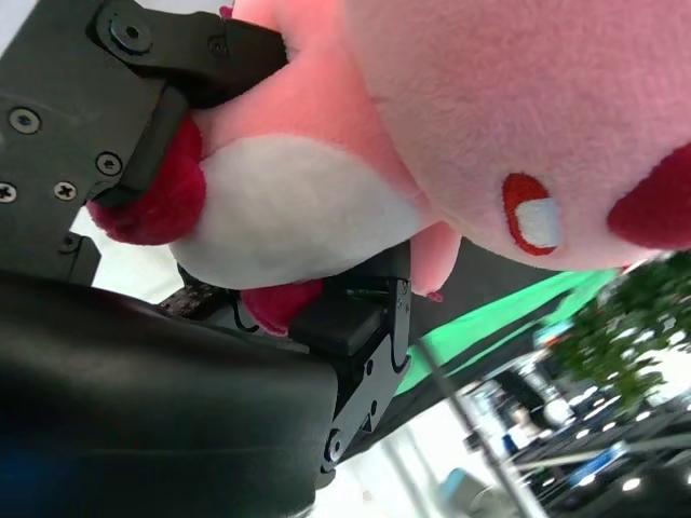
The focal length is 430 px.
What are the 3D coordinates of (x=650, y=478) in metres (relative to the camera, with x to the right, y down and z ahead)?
(2.406, 1.727, 3.352)

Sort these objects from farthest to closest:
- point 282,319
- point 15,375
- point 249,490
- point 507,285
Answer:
point 507,285 > point 282,319 > point 249,490 > point 15,375

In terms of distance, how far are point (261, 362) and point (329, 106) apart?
5.0cm

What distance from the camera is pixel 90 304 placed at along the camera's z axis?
5.9 centimetres

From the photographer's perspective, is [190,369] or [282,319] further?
[282,319]

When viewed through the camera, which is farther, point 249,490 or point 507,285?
point 507,285

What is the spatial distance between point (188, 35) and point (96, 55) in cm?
1.7

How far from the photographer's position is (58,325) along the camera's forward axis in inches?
2.12

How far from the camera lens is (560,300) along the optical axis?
1.087m

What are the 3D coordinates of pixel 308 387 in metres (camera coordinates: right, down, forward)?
(-0.008, 0.024, 0.081)

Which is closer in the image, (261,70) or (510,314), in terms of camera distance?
(261,70)

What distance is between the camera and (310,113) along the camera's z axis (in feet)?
0.277

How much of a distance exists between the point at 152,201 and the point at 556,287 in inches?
40.10

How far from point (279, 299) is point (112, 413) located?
0.057m

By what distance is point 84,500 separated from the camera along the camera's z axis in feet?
0.176

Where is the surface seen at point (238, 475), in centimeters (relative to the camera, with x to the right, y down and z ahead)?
(-1.8, 3.5, 6.9)

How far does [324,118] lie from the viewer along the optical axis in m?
0.084

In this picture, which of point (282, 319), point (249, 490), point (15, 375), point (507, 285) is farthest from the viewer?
point (507, 285)

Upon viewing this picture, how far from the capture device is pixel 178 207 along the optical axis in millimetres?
80

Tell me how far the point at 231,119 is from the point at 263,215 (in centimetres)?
2.0

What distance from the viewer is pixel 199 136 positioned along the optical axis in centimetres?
8.5

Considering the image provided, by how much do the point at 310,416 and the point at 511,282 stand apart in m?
0.800

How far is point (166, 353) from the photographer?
0.201 ft
